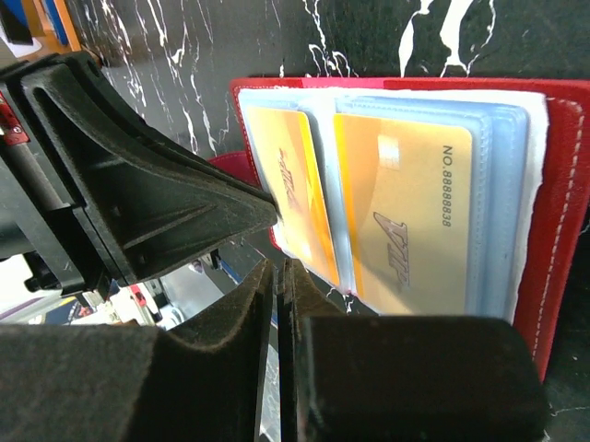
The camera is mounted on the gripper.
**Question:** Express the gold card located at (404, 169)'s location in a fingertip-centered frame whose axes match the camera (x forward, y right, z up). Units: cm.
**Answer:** [-3.7, 4.2, 3.4]

